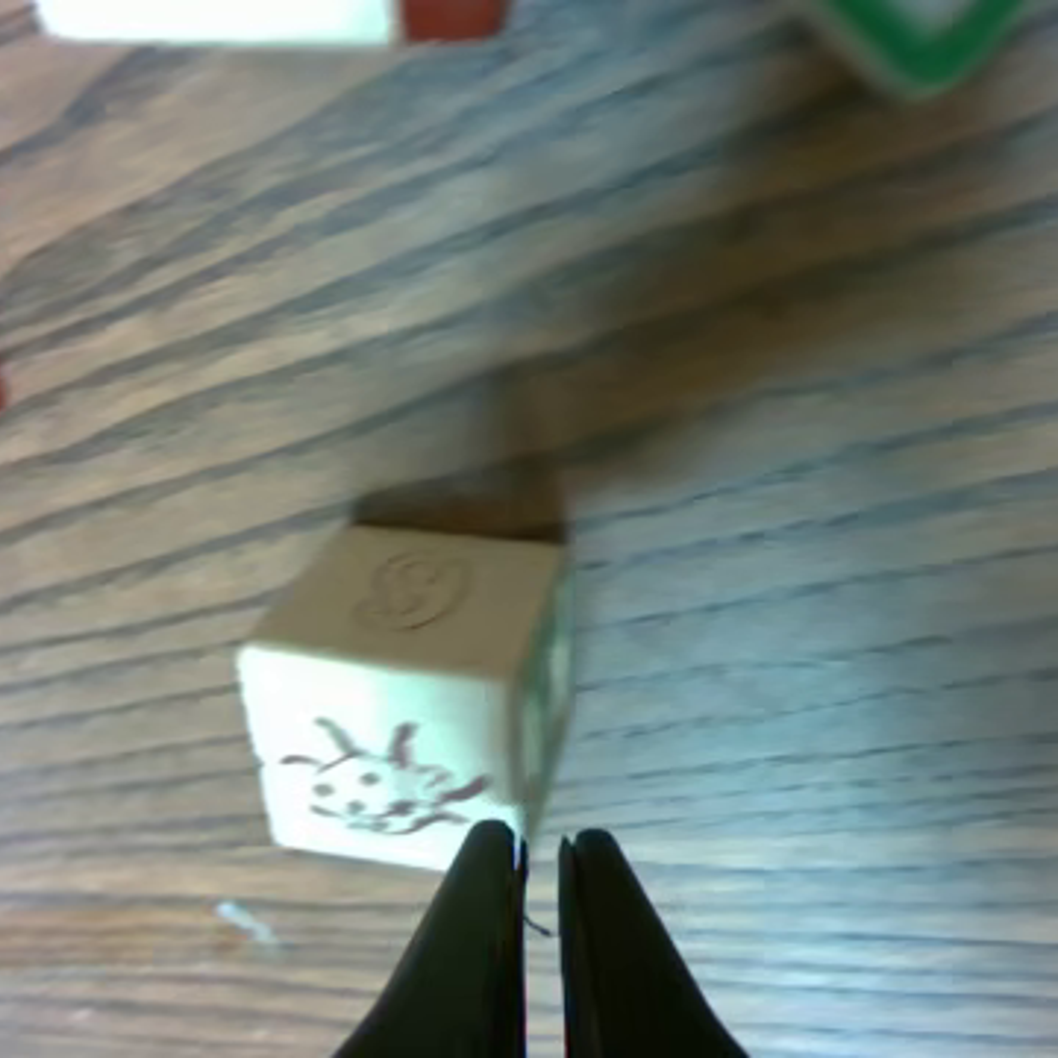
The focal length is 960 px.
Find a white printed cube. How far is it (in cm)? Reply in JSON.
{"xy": [404, 662], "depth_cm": 10.4}
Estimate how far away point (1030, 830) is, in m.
0.129
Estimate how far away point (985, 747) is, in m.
0.124
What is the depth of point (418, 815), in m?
0.109
